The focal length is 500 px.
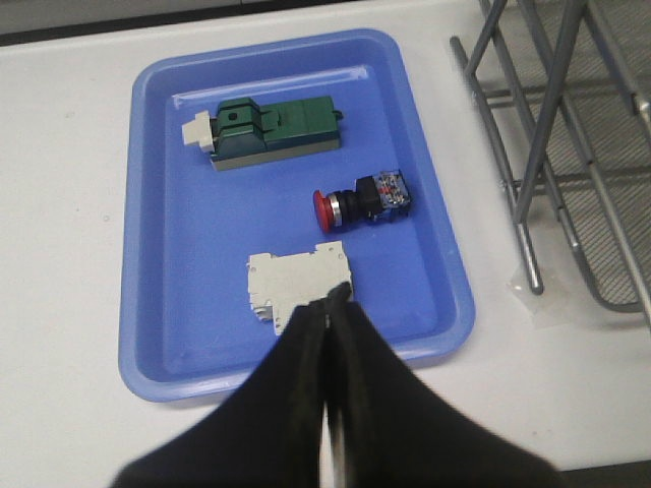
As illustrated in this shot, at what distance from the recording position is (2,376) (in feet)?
1.293

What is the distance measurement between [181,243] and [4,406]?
0.585ft

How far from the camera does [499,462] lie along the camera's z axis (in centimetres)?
6.0

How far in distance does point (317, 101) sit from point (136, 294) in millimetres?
227

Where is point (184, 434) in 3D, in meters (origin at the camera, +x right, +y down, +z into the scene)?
(-0.019, 0.028, 0.067)

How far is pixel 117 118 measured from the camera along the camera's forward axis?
503mm

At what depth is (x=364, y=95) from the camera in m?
0.491

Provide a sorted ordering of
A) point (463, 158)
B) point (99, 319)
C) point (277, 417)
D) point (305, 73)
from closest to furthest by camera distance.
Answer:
1. point (277, 417)
2. point (99, 319)
3. point (463, 158)
4. point (305, 73)

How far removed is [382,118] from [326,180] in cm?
8.6

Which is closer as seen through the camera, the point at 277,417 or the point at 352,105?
the point at 277,417

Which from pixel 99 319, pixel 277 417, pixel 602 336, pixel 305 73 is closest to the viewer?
pixel 277 417

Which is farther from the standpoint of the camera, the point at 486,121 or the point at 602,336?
the point at 486,121

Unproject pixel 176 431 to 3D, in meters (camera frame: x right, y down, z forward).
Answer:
(-0.109, 0.153, 0.365)

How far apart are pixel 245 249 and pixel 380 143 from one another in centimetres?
15.8

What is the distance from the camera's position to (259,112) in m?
0.448

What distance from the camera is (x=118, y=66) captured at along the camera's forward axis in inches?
21.09

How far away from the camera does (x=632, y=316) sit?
37.8cm

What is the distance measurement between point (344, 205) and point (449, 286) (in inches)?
3.99

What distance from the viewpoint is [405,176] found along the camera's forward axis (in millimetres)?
435

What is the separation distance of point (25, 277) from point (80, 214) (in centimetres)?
6.9

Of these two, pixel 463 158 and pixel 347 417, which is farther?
pixel 463 158

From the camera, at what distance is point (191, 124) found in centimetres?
44.1

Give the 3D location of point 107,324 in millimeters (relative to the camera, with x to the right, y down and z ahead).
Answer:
(-177, 84, 406)
